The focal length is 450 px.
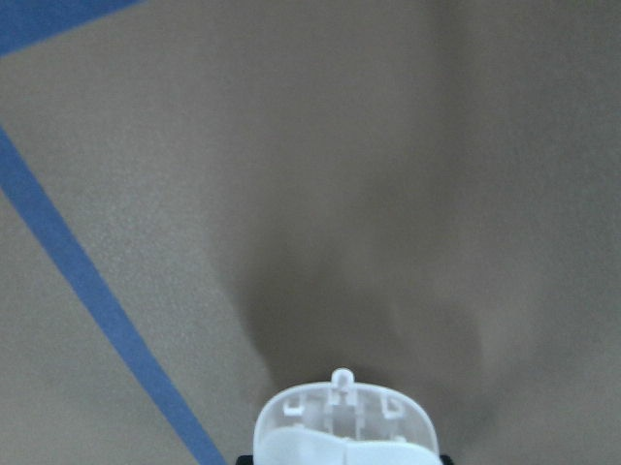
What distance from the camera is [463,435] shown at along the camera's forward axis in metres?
0.151

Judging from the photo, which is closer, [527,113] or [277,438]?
[527,113]

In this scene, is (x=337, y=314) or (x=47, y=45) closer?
(x=47, y=45)

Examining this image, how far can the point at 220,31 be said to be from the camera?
0.089 metres

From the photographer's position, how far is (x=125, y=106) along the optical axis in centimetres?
9.8

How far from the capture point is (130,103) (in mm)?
97

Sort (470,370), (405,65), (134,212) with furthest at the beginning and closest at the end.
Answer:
(470,370) → (134,212) → (405,65)

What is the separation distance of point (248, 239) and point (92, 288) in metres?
0.047

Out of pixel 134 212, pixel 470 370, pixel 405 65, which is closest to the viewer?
pixel 405 65

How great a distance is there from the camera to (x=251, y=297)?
0.124m

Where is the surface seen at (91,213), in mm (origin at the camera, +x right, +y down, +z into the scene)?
(-54, -5, 112)

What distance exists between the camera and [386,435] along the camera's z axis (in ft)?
0.410

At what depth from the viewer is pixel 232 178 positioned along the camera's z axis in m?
0.106

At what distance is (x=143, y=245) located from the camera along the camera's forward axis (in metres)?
0.116

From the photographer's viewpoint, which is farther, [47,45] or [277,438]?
[277,438]

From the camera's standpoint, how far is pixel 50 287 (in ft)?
0.406

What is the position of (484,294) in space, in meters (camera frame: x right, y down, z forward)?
(0.046, 0.016, 0.120)

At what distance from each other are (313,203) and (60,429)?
0.409 ft

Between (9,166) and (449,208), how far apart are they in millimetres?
105

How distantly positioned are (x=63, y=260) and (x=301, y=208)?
6.5cm

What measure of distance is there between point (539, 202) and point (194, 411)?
12.1 centimetres

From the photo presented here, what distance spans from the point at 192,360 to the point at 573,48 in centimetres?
12.5

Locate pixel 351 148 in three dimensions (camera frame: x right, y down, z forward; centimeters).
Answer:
(0.9, -1.9, 10.1)
